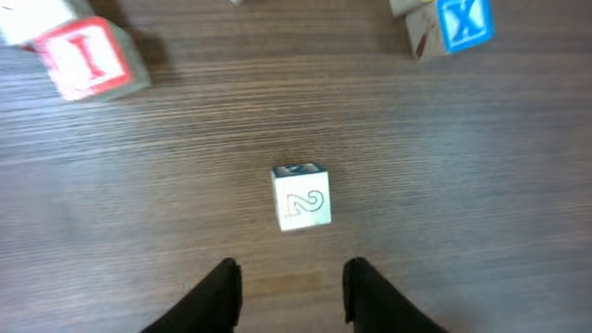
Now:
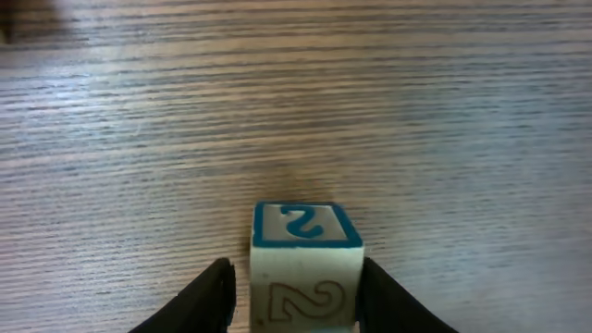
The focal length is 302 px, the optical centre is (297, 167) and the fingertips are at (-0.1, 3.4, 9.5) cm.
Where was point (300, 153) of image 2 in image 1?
[291, 138]
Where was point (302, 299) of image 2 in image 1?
[304, 201]
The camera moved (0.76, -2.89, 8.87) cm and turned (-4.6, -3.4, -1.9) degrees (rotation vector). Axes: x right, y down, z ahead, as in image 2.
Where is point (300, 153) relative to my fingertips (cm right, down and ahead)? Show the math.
Match in image 1: (291, 138)
Lens distortion: small
Corrected for the turn = (291, 138) rotated by (4.6, 3.4, 1.9) degrees = (310, 113)
Parallax in y = 113 − 153 = -40 px
Pixels from centre = 113 − 167 = -54 px
Depth = (focal length × move down − pixels from centre × move ahead) ÷ parallax = (302 × (-2.89) − (-54) × 8.87) ÷ (-40) = (-872.78 − (-478.98)) ÷ (-40) = -393.8 ÷ (-40) = 9.8 cm
Right of the camera = (x − centre x) × depth ÷ focal length = (300 − 297) × 9.8 ÷ 302 = 0.1 cm
Down from the camera = (y − centre y) × depth ÷ focal length = (153 − 167) × 9.8 ÷ 302 = -0.5 cm
Offset = (right, down, depth) − fingertips = (0.1, -0.5, 9.8) − (-0.1, 3.4, 9.5) = (0.2, -3.9, 0.3) cm
Would the fingertips close on that exact spot? no
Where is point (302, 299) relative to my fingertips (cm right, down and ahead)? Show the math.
Match in image 1: (304, 201)
Lens distortion: small
Corrected for the turn = (304, 201) rotated by (4.6, 3.4, 1.9) degrees = (321, 177)
Parallax in y = 177 − 299 = -122 px
Pixels from centre = 177 − 167 = 10 px
Depth = (focal length × move down − pixels from centre × move ahead) ÷ parallax = (302 × (-2.89) − 10 × 8.87) ÷ (-122) = (-872.78 − 88.7) ÷ (-122) = -961.48 ÷ (-122) = 7.9 cm
Right of the camera = (x − centre x) × depth ÷ focal length = (302 − 297) × 7.9 ÷ 302 = 0.1 cm
Down from the camera = (y − centre y) × depth ÷ focal length = (299 − 167) × 7.9 ÷ 302 = 3.5 cm
Offset = (right, down, depth) − fingertips = (0.1, 3.5, 7.9) − (-0.1, 3.4, 9.5) = (0.2, 0.1, -1.6) cm
Would the fingertips close on that exact spot? yes
